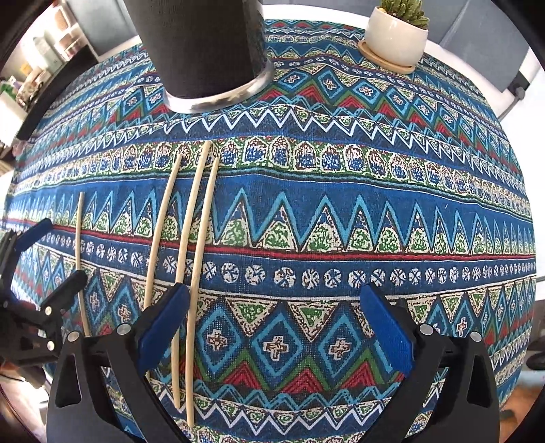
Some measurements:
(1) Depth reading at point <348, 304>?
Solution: It's 11.1 centimetres away.
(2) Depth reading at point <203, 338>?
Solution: It's 10.9 centimetres away.
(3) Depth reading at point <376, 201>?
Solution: It's 12.7 centimetres away.
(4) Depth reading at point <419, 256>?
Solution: It's 11.7 centimetres away.
